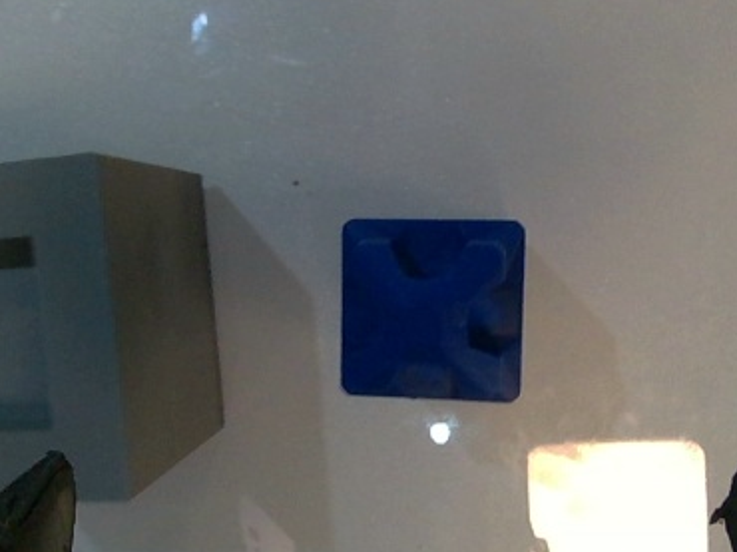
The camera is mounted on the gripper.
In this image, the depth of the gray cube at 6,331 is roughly 21.5 cm.
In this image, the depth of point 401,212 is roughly 26.6 cm.
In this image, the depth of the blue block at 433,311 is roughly 18.4 cm.
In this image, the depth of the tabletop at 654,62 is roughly 25.2 cm.
